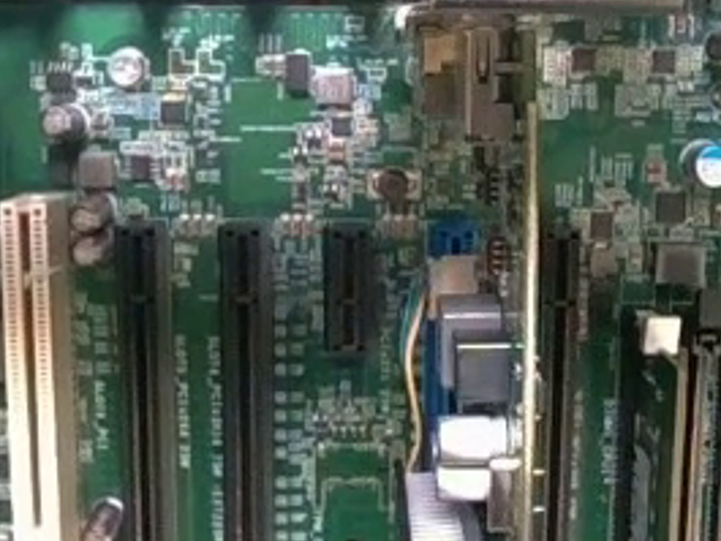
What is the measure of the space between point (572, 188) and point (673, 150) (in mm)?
21

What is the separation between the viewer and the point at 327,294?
0.209 meters

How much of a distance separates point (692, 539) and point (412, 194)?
91 mm

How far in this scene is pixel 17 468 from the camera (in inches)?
8.31

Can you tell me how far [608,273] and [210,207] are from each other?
80 millimetres

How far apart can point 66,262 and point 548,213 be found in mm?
95

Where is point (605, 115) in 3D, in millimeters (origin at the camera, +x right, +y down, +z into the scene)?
(48, -31, 209)

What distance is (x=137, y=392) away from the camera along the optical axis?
21.9cm

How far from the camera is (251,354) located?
0.216m

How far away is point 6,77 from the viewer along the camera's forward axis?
210 millimetres

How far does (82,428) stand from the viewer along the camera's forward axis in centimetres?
22.2

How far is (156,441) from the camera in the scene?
0.720 feet

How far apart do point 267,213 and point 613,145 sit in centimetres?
7.0

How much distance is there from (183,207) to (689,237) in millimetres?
101

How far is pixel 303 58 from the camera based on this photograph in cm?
20.7

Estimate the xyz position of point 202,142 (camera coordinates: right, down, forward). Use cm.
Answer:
(-3.1, -2.5, 21.2)

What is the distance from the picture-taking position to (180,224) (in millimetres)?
214

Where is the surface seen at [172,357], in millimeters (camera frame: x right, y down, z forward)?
(-38, 18, 218)
